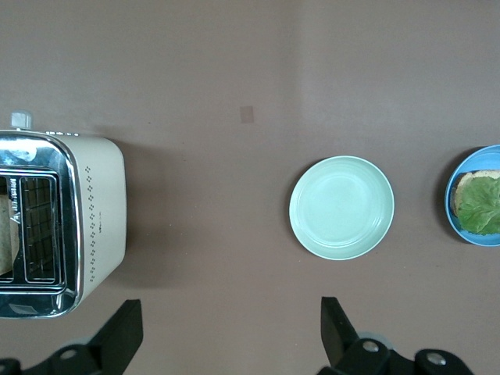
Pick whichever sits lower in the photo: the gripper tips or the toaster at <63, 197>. the gripper tips
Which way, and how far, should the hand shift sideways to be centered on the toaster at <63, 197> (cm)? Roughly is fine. left 23 cm
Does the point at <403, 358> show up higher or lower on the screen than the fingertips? lower
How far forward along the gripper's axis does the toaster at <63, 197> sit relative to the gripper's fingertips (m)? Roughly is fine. ~0.22 m
